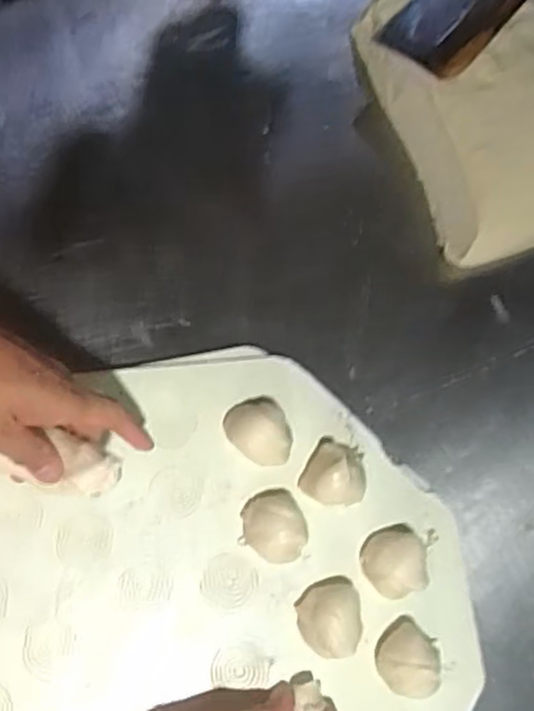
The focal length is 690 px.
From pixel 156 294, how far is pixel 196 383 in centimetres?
9.0

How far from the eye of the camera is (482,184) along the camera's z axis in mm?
616

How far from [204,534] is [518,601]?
253mm

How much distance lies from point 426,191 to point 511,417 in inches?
8.16

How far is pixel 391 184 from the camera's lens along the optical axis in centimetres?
64.7

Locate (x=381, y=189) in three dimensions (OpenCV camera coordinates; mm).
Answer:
(97, -146, 643)

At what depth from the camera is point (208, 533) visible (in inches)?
20.63

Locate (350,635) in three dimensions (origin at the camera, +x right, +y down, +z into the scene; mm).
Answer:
(57, 201, 502)

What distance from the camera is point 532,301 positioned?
643mm

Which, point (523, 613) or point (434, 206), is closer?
point (523, 613)

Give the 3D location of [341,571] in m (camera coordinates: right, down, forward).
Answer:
(0.054, 0.165, 0.537)

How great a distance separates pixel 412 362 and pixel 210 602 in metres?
0.262

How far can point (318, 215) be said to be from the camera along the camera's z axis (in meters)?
0.628

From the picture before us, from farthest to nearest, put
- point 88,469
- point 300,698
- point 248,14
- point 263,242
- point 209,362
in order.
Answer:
point 248,14, point 263,242, point 209,362, point 300,698, point 88,469

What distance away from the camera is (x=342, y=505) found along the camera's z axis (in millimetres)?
548

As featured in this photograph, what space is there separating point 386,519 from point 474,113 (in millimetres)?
347

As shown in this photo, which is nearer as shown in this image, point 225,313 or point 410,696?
point 410,696

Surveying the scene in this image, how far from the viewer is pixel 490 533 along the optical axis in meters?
0.580

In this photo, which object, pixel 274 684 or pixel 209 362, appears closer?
pixel 274 684

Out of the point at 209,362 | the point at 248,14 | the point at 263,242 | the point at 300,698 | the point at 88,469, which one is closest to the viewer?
the point at 88,469

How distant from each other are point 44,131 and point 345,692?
20.86 inches

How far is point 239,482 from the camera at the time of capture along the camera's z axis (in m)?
0.535

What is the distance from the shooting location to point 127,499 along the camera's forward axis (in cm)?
51.0
